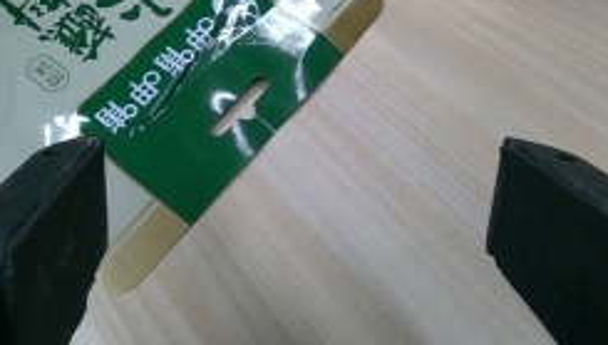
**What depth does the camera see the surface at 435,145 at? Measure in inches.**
I'd say 6.2 in.

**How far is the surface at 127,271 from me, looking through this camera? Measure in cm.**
Roughly 13.9 cm from the viewpoint.

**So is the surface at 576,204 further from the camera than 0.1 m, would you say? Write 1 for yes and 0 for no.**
0

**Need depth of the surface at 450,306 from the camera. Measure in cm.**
I'd estimate 13.8 cm.

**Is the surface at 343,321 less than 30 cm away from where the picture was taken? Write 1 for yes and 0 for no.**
1

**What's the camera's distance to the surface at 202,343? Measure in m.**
Approximately 0.132 m.

